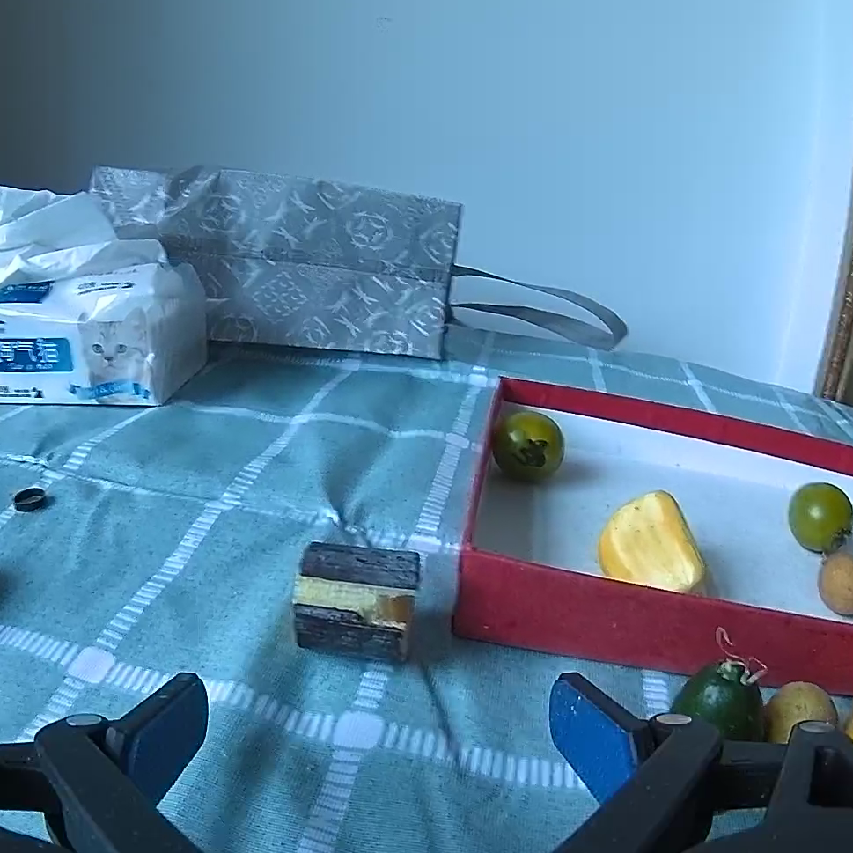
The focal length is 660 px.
Sweeping across the picture rightward, which of the green tomato located at x=526, y=445 or the tissue pack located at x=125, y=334 gets touched last?
Answer: the green tomato
If the tissue pack slid sideways at a constant speed, which way, right or left, would get it out of the photo later?
Answer: right
